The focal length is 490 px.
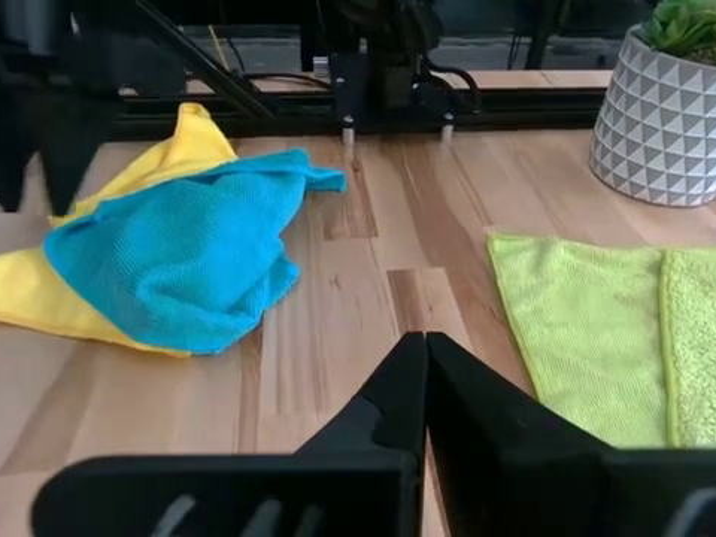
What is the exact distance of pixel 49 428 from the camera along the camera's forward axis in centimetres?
26.6

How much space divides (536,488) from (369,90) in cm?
52.4

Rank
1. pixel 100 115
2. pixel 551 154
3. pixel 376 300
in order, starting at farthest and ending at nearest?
pixel 551 154, pixel 376 300, pixel 100 115

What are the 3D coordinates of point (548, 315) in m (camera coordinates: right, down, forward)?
(0.132, 0.033, 0.330)

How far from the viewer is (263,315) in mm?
331

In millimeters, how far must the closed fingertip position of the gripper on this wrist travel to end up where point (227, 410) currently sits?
199

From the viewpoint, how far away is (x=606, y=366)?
29.7 cm

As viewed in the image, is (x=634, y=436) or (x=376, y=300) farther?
(x=376, y=300)

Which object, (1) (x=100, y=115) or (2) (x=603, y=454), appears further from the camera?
(1) (x=100, y=115)

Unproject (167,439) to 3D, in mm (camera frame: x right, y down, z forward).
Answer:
(-101, 91, 263)

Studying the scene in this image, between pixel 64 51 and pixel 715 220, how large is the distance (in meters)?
0.510

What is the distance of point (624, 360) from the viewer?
11.83 inches

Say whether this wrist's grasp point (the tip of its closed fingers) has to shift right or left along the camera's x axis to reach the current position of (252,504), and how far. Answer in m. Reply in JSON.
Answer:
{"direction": "left", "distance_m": 0.024}

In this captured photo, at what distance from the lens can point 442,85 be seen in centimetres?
55.2

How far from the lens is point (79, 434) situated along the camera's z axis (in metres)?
0.263

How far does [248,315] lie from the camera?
0.299 metres

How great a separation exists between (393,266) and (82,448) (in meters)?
0.227

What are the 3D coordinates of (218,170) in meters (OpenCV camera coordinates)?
(-0.106, -0.075, 0.377)

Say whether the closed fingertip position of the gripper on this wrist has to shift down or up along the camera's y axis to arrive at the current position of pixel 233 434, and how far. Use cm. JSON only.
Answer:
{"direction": "down", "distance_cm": 7.1}

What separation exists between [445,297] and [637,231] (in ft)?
0.649

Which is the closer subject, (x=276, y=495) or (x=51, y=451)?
(x=276, y=495)

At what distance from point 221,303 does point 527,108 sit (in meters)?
0.439

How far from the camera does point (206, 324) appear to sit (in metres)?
0.284

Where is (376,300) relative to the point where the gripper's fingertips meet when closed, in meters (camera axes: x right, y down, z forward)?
(-0.002, 0.004, 0.236)

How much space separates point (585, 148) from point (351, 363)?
38.6 centimetres

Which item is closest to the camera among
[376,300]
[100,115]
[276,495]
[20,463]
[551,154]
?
[276,495]

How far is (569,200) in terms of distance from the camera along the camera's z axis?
444 millimetres
